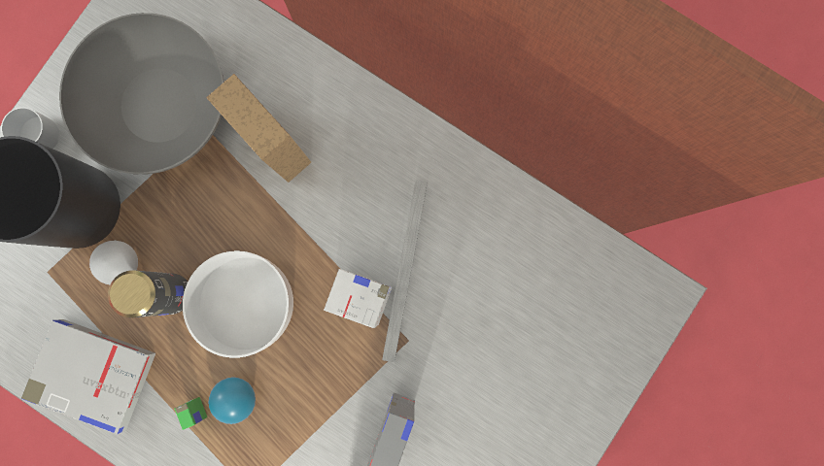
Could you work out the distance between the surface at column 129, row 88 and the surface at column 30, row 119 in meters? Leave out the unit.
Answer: 0.138
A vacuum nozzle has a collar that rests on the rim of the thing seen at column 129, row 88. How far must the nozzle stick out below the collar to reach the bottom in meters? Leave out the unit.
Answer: 0.058
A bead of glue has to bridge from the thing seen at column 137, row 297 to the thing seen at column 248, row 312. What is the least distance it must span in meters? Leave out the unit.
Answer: 0.006
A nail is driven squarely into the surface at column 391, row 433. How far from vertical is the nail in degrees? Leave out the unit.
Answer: 0
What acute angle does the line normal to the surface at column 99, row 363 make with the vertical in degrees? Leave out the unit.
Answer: 0
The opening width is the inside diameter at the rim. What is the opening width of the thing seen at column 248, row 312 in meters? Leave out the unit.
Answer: 0.125
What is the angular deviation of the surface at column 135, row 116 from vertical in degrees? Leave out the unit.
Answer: 90
